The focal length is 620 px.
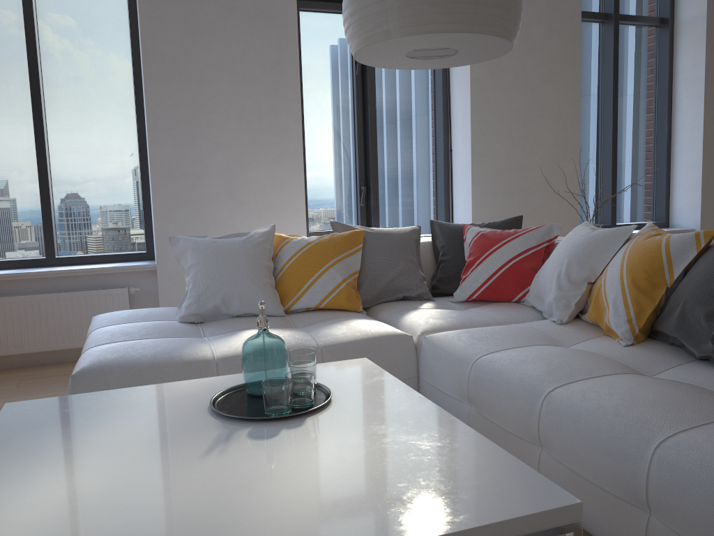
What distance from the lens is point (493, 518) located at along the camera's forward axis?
1.04m

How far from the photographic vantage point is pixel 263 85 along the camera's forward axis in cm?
408

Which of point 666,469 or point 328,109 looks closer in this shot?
point 666,469

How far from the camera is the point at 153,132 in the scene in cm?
388

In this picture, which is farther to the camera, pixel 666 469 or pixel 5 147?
pixel 5 147

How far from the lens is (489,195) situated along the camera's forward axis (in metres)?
4.73

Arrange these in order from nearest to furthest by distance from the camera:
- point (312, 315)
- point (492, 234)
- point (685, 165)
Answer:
point (312, 315) < point (492, 234) < point (685, 165)

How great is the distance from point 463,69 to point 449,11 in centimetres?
300

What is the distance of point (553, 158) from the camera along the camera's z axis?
4.90m

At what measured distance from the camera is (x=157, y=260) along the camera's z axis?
156 inches

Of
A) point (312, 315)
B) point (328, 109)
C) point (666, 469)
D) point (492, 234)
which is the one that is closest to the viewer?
point (666, 469)

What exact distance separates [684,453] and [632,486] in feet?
0.56

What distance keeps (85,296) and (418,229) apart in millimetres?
2125

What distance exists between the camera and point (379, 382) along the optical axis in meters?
1.83

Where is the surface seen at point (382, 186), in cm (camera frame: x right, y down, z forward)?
(20, -65, 493)

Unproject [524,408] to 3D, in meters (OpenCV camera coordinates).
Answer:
(0.51, 0.43, 1.89)

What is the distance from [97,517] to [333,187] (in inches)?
152

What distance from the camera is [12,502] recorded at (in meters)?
1.16

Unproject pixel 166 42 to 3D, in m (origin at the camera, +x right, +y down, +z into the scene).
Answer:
(-1.19, -1.41, 3.86)

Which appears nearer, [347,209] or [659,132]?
[347,209]

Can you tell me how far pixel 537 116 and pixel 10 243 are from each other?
12.8 ft

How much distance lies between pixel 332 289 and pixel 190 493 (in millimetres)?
1897

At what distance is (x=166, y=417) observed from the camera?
159 cm
